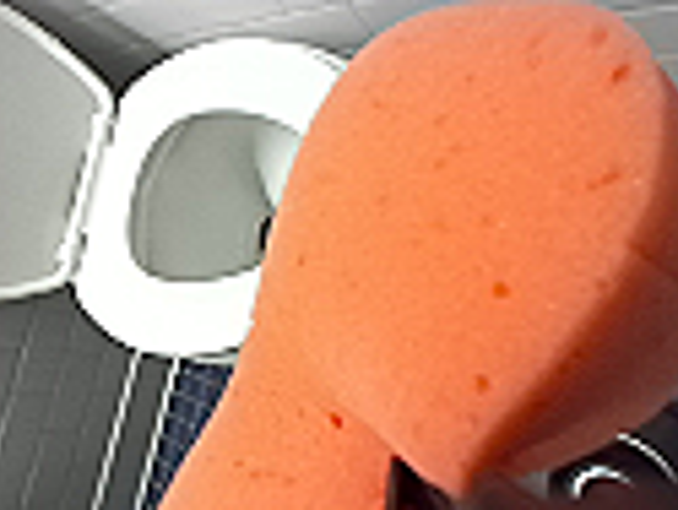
the point at (225, 349) distance from viewpoint: 50.2 centimeters.
closer: the point at (132, 420) or the white toilet at (176, 317): The white toilet at (176, 317).
camera depth of the point at (40, 24): 75.0 centimeters.
the point at (40, 387) z distance from camera: 91.0 centimeters.
depth reading for the point at (127, 480): 105.8 centimeters.
the point at (116, 187) z distance from camera: 62.5 centimeters.
camera range to the point at (263, 230): 78.8 centimeters.
